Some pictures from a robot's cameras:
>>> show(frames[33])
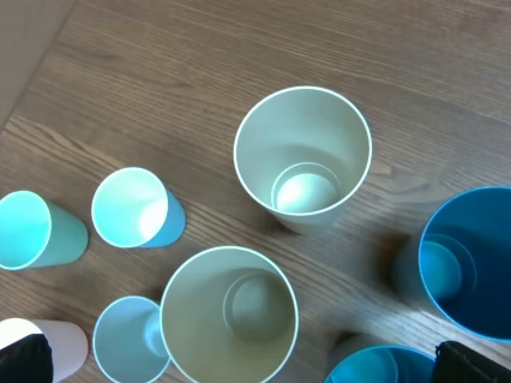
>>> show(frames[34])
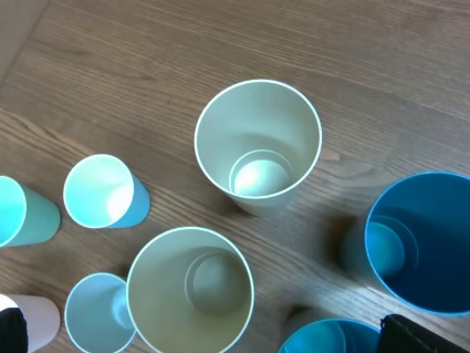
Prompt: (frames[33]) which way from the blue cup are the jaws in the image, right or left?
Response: left

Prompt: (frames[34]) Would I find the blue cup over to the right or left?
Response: right

